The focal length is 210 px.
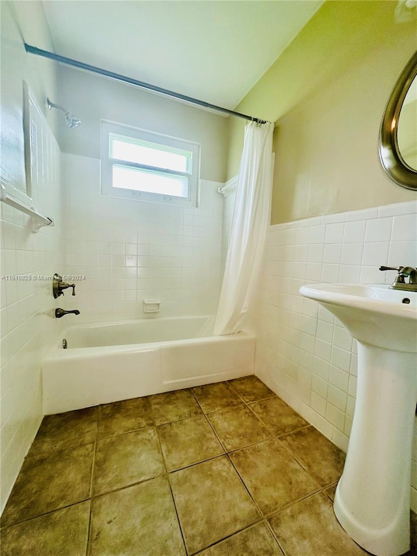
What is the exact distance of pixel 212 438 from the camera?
3.81 feet

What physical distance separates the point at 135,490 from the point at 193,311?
1.61m

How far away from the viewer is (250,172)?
165 centimetres

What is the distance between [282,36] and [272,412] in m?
2.54

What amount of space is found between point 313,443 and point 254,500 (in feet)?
1.57

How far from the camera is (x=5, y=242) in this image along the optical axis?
2.70 feet

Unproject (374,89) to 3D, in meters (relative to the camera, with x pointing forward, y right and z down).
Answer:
(1.02, 0.80, -0.90)

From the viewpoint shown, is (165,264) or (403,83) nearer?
(403,83)

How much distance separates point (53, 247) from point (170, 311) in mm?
1197

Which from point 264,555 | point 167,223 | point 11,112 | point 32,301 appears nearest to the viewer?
point 264,555

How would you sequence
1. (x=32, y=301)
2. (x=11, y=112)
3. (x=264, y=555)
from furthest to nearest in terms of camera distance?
(x=32, y=301)
(x=11, y=112)
(x=264, y=555)

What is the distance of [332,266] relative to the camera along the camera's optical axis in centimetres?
118

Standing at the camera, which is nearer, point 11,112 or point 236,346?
point 11,112

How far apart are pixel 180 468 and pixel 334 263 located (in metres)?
1.28

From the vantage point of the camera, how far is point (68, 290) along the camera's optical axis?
1.94 m

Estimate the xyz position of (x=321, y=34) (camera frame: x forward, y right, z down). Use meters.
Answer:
(1.28, 0.68, -1.46)

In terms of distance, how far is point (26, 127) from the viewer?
3.42 feet

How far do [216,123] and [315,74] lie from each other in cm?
120

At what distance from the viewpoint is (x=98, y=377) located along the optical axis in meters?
1.38

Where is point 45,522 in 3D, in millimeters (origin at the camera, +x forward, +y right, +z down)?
(772, -591, 885)

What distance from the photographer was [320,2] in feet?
4.13

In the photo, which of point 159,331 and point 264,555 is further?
point 159,331

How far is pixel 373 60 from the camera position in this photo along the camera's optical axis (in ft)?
3.35
